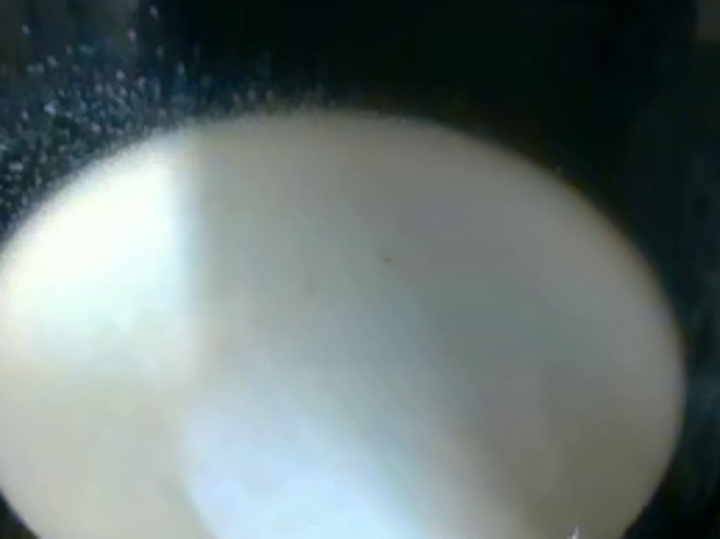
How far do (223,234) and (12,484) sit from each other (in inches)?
1.12

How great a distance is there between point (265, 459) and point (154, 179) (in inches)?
0.97

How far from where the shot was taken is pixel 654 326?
68 mm

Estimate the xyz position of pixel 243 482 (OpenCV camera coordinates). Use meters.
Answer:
(-0.010, 0.017, 0.073)

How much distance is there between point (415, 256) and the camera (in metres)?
0.064

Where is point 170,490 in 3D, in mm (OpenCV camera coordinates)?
(-16, 18, 73)

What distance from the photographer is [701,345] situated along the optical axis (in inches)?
2.71

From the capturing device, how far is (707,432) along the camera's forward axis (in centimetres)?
7.2

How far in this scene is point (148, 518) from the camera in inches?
2.91

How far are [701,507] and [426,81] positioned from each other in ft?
0.144

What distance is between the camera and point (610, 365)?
6.9 cm

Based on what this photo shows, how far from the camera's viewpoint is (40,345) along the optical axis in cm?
6.6

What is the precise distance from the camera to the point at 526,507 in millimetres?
75

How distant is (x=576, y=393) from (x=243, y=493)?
28 millimetres

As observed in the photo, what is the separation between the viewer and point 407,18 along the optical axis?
0.187 feet

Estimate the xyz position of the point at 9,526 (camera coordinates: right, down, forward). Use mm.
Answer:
(-29, 21, 73)
